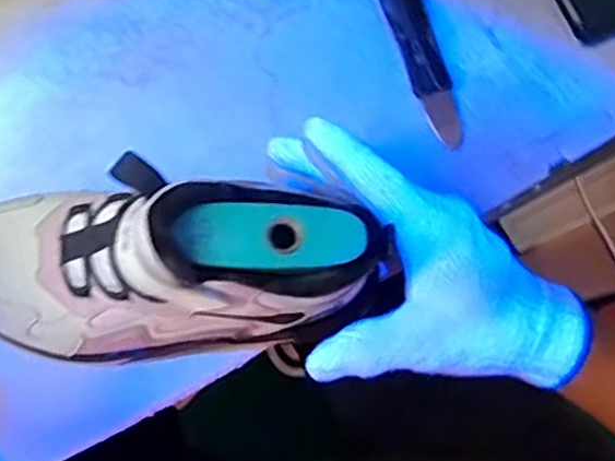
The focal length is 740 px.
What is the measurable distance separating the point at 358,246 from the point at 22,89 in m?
0.267

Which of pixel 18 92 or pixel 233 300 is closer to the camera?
pixel 233 300

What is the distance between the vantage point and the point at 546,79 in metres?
0.506

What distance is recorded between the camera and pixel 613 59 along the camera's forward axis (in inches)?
20.14

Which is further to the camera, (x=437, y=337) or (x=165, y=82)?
(x=165, y=82)

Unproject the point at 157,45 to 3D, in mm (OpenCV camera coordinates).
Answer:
(-99, -123, 481)

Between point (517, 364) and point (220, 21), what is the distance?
285mm

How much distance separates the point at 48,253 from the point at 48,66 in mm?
150

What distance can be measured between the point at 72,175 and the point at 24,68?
0.263 feet

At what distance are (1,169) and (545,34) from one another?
0.372m

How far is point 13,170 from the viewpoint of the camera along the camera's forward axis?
1.501ft

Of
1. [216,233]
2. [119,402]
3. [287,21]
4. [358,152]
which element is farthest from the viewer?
[287,21]

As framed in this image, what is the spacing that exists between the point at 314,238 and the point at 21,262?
6.62 inches

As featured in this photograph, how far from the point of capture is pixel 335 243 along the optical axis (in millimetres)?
334

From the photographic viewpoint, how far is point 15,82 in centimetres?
46.7

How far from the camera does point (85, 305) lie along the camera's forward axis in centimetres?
38.8

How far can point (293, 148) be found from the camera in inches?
16.43

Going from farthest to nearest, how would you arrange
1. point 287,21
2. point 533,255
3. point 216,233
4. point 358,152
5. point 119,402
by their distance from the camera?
point 533,255 > point 287,21 > point 119,402 > point 358,152 > point 216,233

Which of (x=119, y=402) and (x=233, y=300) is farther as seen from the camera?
(x=119, y=402)

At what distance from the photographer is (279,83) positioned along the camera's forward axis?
489 millimetres

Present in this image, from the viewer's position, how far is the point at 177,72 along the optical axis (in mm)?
482

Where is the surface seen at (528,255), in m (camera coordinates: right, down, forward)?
(0.335, 0.037, 1.157)

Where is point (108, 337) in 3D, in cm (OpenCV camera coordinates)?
(-11.0, 5.9, 40.1)
